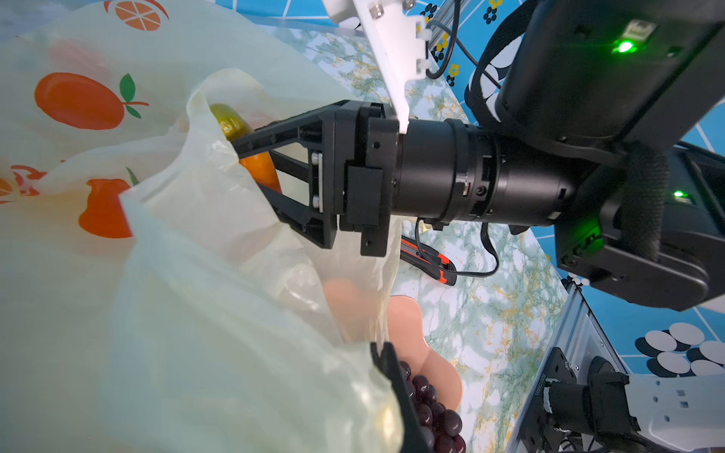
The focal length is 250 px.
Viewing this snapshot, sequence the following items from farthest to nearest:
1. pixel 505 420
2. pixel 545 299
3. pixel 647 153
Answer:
1. pixel 545 299
2. pixel 505 420
3. pixel 647 153

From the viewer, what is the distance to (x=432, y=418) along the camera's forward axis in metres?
0.24

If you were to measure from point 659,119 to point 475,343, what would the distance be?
1.278ft

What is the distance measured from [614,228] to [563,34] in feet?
0.27

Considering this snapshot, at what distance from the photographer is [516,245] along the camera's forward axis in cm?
57.6

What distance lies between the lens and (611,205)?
0.12m

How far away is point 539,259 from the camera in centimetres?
60.7

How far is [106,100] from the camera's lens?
8.30 inches

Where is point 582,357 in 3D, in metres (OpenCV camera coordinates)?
(0.439, 0.299, 0.546)

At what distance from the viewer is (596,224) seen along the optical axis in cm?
12.0

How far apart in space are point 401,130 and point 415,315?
223 millimetres

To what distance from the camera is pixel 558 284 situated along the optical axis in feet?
2.02

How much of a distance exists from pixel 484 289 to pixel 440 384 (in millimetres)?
225

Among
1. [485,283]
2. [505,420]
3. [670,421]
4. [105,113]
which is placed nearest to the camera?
[105,113]

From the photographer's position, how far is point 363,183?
0.366ft

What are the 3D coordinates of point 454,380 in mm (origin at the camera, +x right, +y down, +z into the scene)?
(85, 177, 282)

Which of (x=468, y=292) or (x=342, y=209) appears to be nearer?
(x=342, y=209)

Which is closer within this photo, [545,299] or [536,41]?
[536,41]

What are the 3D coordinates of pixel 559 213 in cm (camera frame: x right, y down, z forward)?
(10.0, 0.2, 14.1)

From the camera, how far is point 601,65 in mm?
93

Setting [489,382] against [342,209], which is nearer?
[342,209]

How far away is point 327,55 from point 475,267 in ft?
1.49

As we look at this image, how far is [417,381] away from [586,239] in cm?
22.1
